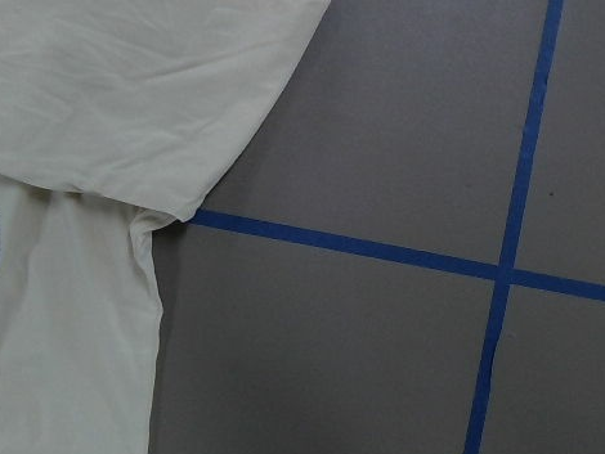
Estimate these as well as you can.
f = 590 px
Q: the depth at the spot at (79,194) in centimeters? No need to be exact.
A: 36
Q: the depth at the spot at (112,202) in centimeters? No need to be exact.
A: 36
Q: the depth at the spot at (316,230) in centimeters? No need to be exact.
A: 37
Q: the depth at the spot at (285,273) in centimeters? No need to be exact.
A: 37
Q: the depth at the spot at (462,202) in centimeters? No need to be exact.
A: 38
